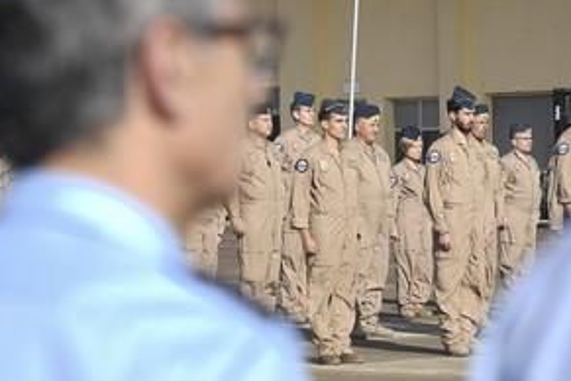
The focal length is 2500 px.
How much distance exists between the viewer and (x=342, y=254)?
18037 millimetres

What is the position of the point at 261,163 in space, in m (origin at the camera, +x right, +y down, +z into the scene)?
(-0.18, -0.21, 19.75)

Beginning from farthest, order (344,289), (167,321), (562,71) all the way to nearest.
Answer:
1. (562,71)
2. (344,289)
3. (167,321)

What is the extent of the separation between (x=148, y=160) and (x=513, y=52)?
3871 centimetres

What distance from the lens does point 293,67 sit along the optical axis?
43846mm

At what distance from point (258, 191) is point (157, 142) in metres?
17.3

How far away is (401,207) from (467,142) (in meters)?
3.45

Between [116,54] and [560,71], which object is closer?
[116,54]

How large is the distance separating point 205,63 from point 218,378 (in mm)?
330

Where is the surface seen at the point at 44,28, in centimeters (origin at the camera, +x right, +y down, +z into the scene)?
(-22, -15, 230)

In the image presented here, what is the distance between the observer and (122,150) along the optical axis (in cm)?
232

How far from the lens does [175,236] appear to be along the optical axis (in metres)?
2.35

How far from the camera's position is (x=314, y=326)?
17.5m

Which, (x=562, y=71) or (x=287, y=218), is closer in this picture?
(x=287, y=218)

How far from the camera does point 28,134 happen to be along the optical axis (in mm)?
2348

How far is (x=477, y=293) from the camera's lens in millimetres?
18768

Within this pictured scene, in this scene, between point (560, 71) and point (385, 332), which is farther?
point (560, 71)

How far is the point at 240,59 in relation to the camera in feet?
7.68

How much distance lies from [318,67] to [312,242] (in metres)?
25.5

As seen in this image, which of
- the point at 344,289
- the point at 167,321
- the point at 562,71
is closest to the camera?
the point at 167,321

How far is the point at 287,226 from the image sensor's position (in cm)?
1877

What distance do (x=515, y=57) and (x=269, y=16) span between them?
127 feet

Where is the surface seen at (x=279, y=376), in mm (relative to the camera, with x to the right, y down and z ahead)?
(-5, 160, 2159)
